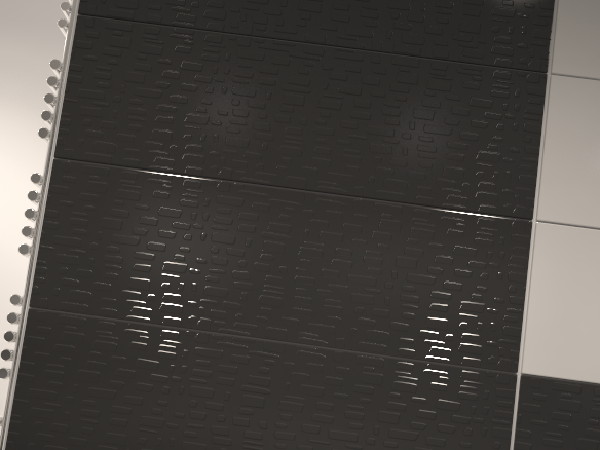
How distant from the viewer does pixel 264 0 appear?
68.3 inches

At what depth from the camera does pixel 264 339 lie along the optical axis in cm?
164

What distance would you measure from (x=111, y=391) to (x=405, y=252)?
59 centimetres

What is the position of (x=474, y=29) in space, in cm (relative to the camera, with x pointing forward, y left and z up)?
(174, -33, 37)

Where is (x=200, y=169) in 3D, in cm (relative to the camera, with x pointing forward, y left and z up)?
(168, 18, 10)

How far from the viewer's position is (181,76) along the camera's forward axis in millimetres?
1706

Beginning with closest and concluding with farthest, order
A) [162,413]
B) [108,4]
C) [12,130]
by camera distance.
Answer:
[162,413], [108,4], [12,130]

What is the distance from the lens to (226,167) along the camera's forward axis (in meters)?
1.68

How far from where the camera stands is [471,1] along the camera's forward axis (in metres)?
1.74

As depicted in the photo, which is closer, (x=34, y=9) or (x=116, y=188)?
(x=116, y=188)

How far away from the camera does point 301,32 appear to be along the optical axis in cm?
173

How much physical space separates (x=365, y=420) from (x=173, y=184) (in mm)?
552

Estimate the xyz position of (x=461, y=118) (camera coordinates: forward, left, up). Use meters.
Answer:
(1.71, -0.30, 0.20)

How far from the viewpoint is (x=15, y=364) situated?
1.67 metres

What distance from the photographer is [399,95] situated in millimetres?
1712

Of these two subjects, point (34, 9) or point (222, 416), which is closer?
point (222, 416)

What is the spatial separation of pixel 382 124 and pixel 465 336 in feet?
1.37

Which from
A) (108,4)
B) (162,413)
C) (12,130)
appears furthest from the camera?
(12,130)

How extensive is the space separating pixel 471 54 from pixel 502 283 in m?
0.43

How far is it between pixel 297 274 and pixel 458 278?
292 mm

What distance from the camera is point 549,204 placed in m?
1.69

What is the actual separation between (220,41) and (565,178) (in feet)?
2.26

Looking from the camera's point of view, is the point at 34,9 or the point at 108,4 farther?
the point at 34,9
